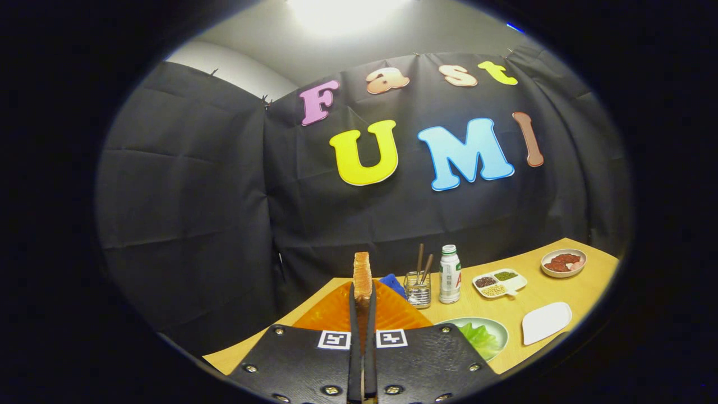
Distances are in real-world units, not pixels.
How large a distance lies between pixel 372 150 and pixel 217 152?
0.760m

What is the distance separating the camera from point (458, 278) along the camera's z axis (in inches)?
16.20

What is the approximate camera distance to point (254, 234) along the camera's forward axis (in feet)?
2.610

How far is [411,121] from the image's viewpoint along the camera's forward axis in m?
0.699

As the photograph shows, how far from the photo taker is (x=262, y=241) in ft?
2.731

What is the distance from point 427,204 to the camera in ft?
2.255

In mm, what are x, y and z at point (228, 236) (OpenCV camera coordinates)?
(-610, 142, 654)

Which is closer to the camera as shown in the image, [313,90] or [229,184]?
[229,184]

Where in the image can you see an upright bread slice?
(363,274)

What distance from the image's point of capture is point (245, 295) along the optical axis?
25.31 inches

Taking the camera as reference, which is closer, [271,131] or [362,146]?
[362,146]

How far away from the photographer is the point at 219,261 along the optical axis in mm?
575

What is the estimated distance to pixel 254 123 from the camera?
87.3 centimetres

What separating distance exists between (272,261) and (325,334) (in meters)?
0.978

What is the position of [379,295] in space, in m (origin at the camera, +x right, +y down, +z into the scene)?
(0.011, 0.070, 0.117)

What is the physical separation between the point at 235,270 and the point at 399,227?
767mm

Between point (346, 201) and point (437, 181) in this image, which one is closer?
point (437, 181)

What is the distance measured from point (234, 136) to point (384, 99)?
0.816 m
